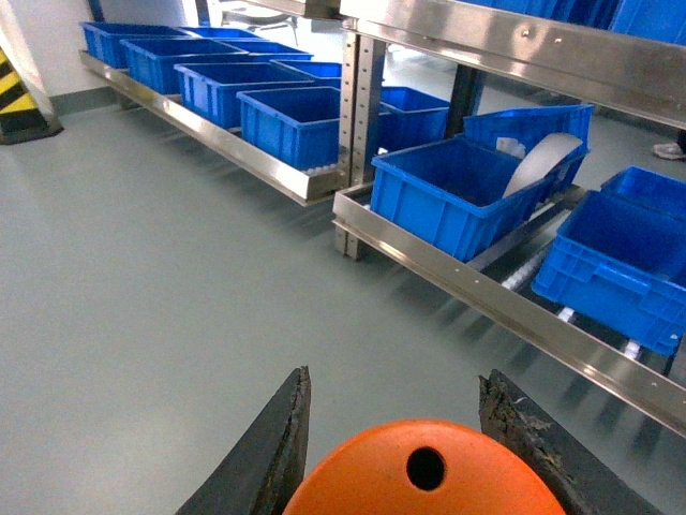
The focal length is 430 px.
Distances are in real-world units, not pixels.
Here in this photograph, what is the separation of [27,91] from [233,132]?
1452 mm

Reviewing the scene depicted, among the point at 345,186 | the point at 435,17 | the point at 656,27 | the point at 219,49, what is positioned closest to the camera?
the point at 656,27

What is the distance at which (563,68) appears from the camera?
72.4 centimetres

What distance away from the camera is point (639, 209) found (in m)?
1.206

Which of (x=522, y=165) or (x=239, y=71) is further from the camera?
(x=239, y=71)

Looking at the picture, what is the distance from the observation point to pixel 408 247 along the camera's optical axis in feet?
3.855

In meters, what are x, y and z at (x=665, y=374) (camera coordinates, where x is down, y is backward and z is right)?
(0.221, -0.873, 0.649)

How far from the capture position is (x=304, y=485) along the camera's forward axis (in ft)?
0.216

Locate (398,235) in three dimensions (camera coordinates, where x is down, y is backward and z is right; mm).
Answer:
(-88, -1183, 135)

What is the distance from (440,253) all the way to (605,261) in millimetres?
371

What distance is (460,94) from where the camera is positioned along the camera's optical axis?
5.521 ft

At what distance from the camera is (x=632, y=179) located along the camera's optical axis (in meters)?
1.575

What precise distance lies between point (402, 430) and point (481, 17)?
2.936 ft

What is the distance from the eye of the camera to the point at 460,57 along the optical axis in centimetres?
84.6

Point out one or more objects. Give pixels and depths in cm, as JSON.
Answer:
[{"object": "orange cap", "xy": [418, 476], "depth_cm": 6.7}]

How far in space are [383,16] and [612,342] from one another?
0.894 meters

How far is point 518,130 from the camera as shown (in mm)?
1387

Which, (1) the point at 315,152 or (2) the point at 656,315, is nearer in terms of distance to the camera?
(2) the point at 656,315
